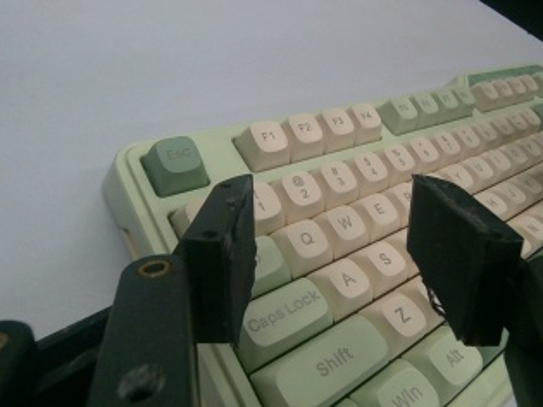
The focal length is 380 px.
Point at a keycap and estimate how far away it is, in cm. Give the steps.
Pixel: (171, 161)
Opposite edges: (146, 175), (200, 157)
Size in the image = sqrt((200 - 146)**2 + (175 - 157)**2) = 57 px
Real size ~ 2.0 cm
Distance = focal length * real size / size in the image = 380 * 2.0 / 57 = 13.3 cm
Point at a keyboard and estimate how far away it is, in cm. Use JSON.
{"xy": [349, 344], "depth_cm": 11.1}
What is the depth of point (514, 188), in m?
0.189
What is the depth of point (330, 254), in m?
0.133
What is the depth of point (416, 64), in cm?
33.4
